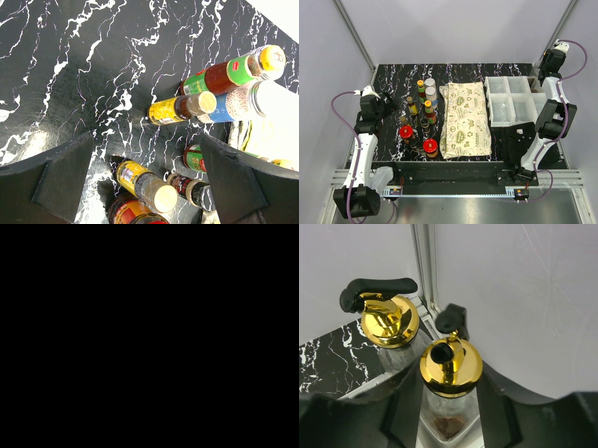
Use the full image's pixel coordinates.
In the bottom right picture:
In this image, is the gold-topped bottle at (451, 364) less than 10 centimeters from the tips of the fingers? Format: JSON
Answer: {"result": true}
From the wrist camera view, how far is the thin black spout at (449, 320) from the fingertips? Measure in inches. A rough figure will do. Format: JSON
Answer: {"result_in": 2}
